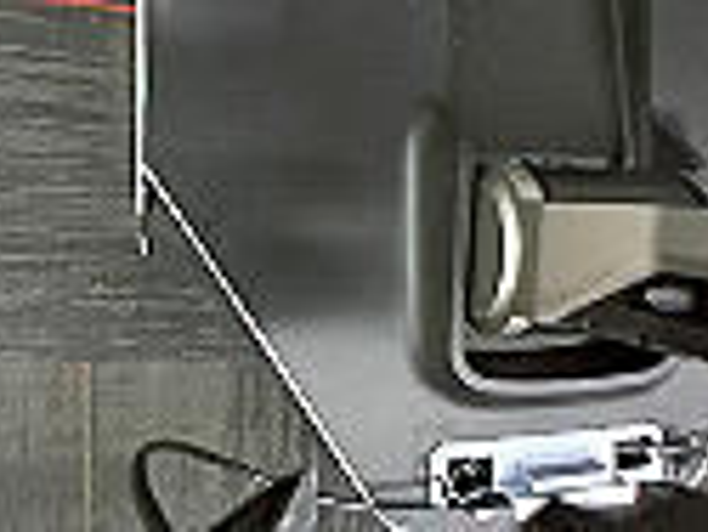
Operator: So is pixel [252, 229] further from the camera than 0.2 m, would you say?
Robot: Yes
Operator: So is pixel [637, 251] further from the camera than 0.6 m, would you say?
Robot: No
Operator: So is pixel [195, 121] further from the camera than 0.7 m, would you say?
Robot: No
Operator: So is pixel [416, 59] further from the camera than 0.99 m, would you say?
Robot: No
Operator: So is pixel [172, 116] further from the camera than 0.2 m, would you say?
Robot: Yes
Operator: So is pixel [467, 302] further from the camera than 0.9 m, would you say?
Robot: No
